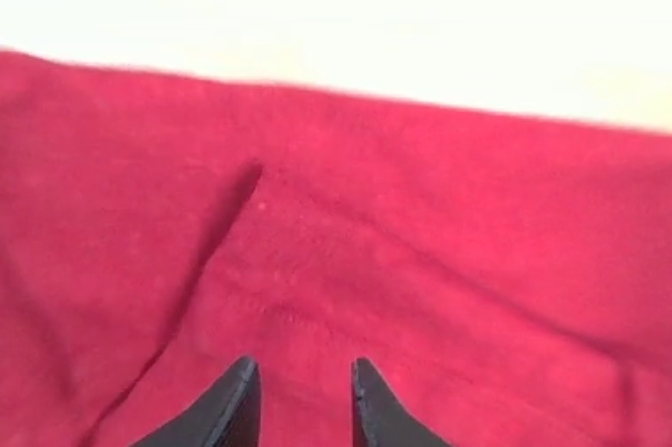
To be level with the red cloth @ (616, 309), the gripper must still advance 0.102 meters.
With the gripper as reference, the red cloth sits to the right.
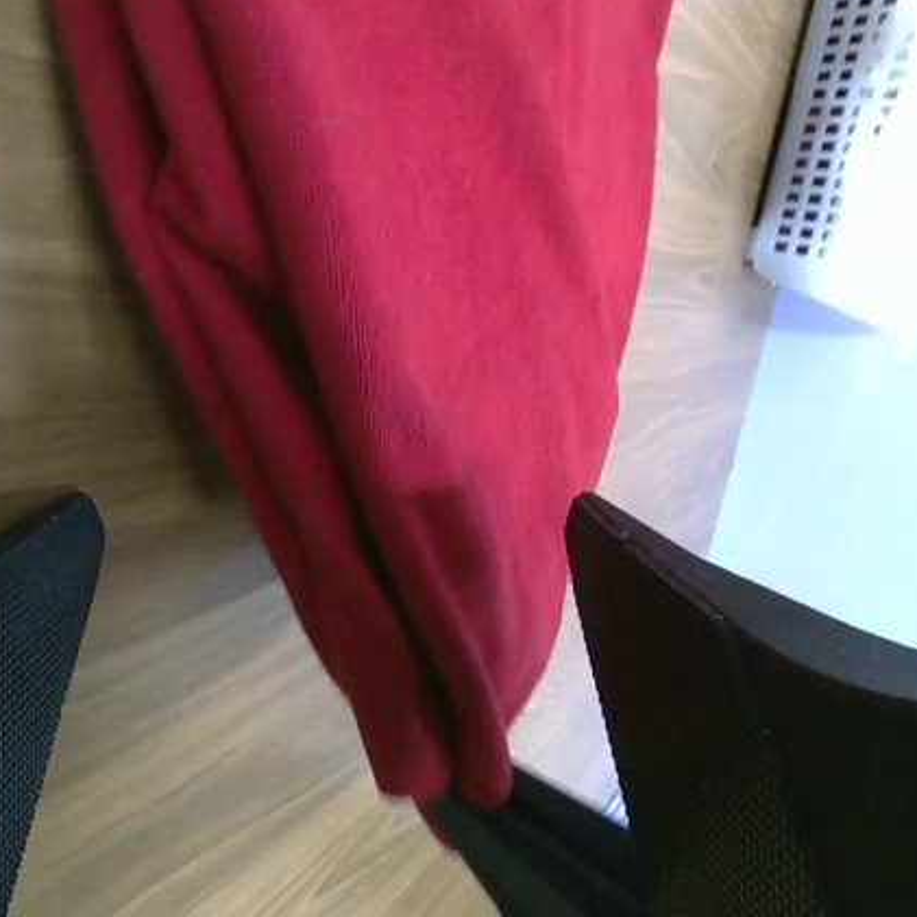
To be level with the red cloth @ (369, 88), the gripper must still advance 0.048 meters.
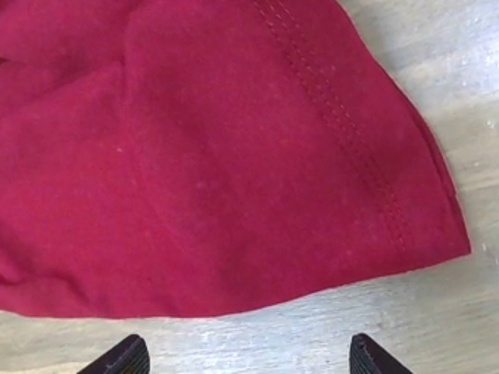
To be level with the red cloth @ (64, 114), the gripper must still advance 0.118 meters.
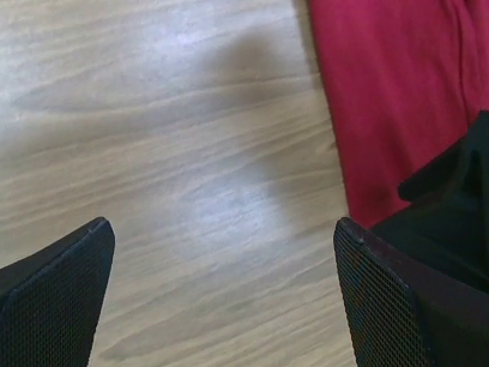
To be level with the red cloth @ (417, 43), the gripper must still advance 0.177 meters.
